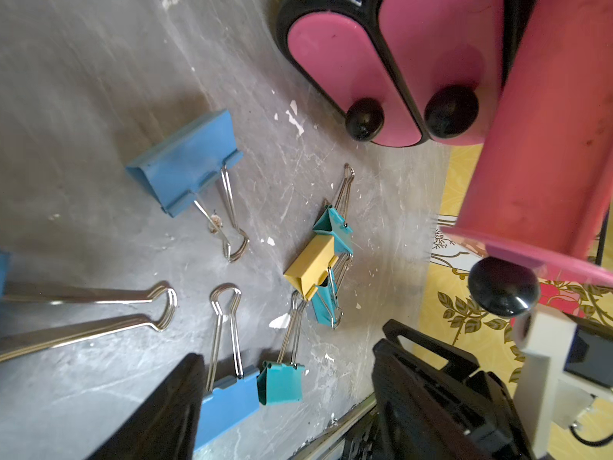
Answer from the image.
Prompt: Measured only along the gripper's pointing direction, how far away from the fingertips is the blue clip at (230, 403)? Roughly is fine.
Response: Around 3 centimeters.

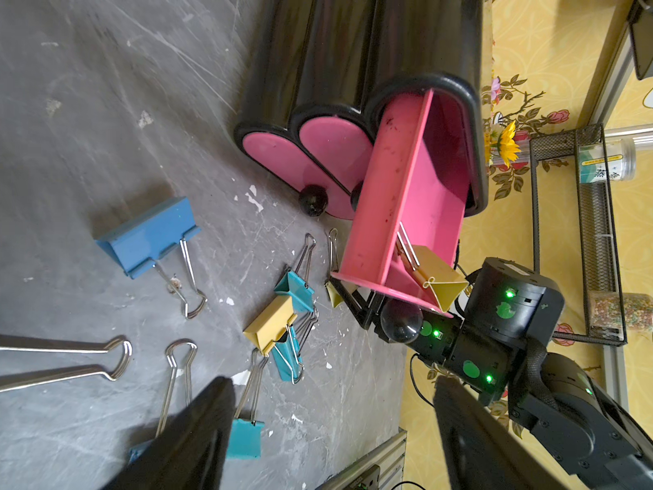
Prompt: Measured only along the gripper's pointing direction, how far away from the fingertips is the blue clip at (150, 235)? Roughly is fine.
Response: Around 8 centimeters.

